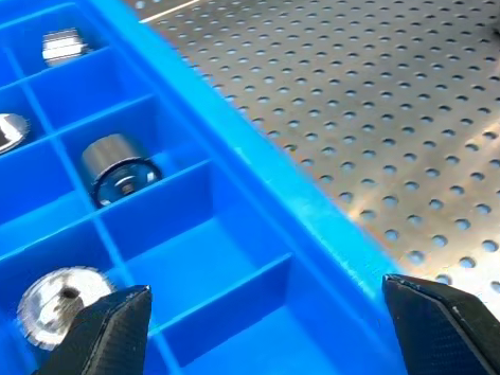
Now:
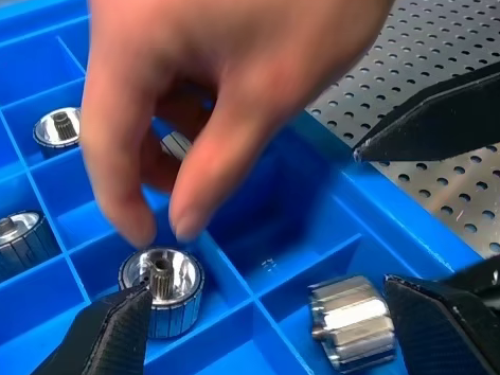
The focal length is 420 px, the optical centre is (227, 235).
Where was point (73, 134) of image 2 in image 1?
[5, 141]
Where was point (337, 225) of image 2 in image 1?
[270, 241]
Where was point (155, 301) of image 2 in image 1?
[52, 333]
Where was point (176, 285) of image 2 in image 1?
hidden
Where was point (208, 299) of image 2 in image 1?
hidden
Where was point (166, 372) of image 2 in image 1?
out of view
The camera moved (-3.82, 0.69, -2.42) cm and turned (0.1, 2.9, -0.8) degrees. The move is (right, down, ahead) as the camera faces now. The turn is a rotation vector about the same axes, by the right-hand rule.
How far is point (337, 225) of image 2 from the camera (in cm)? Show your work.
Match in image 1: (270, 241)
Lens distortion: small
Corrected for the turn = (270, 241) rotated by (-0.1, -2.9, 0.8) degrees = (249, 242)
Disparity in x = 249 - 337 = -88 px
Pixels from centre = 249 - 227 = 22 px
Depth = (focal length × move right - pixels from centre × move ahead) / disparity = (420 × (-3.82) - 22 × (-2.42)) / (-88) = (-1604.4 - (-53.24)) / (-88) = -1551.16 / (-88) = 17.6 cm
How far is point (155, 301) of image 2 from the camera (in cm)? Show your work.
Match in image 1: (52, 333)
Lens distortion: small
Corrected for the turn = (52, 333) rotated by (-0.1, -2.9, 0.8) degrees = (25, 333)
Disparity in x = 25 - 155 = -130 px
Pixels from centre = 25 - 227 = -202 px
Depth = (focal length × move right - pixels from centre × move ahead) / disparity = (420 × (-3.82) - (-202) × (-2.42)) / (-130) = (-1604.4 - 488.84) / (-130) = -2093.24 / (-130) = 16.1 cm
